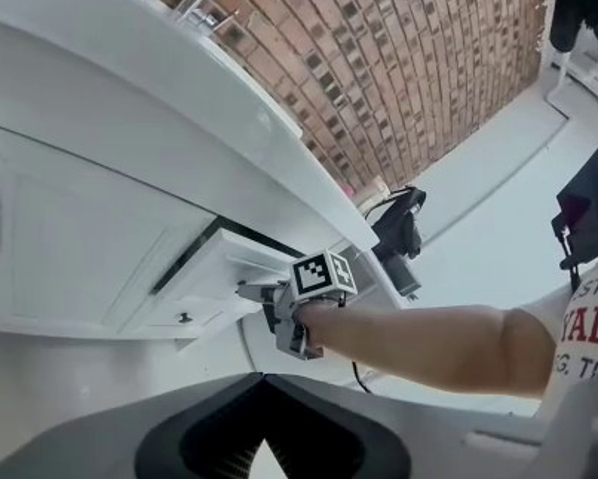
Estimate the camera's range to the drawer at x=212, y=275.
38.1 centimetres.
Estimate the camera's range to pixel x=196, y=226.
30.0 centimetres.
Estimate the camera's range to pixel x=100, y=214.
20.4 centimetres.
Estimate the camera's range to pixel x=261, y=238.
39.8 centimetres.
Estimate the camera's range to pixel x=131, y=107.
15.0 centimetres.
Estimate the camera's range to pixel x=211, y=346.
80.9 centimetres.
